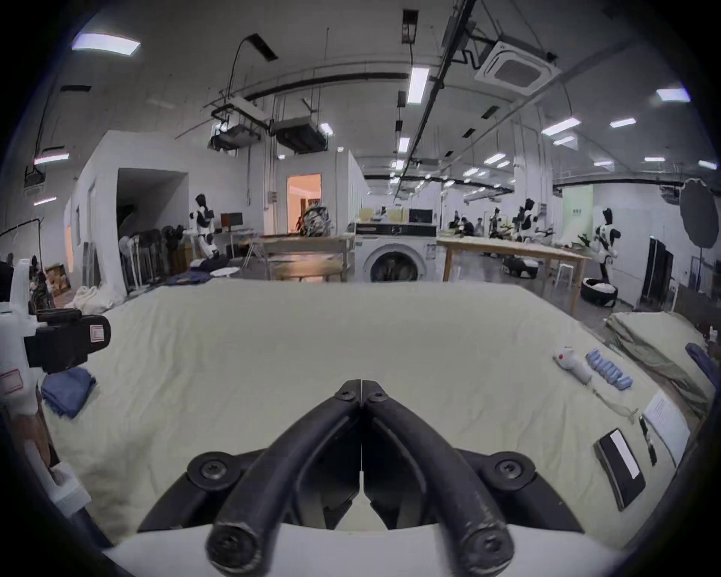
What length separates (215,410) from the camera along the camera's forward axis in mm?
279

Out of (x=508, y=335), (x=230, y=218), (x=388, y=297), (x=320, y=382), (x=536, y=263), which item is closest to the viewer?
(x=320, y=382)

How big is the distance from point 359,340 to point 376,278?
1.103 m

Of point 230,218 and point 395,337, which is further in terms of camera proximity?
point 230,218

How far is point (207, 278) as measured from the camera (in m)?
1.006

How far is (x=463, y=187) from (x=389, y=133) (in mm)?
3532

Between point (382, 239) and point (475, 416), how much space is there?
4.276 feet

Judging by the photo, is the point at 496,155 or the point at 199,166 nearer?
the point at 199,166

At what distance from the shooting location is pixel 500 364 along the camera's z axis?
15.55 inches

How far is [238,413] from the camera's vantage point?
11.16 inches

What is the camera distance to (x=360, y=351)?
0.479m

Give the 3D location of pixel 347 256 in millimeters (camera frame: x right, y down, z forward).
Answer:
(-107, -271, 1762)

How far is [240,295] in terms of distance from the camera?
825 millimetres

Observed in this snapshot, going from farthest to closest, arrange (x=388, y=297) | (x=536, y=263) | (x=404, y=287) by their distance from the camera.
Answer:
1. (x=536, y=263)
2. (x=404, y=287)
3. (x=388, y=297)

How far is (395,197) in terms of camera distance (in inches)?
307.78

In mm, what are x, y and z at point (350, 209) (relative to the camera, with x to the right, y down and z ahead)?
(-302, -2545, 6538)

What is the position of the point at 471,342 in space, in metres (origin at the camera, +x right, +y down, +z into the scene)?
(0.286, 0.140, 0.492)

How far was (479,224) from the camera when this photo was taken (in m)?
6.910

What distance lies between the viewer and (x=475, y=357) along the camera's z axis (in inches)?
16.90

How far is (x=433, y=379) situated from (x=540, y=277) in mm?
4625

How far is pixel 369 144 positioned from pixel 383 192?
2.078 metres

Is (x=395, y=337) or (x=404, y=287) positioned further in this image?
(x=404, y=287)

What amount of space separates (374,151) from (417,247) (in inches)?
307.41
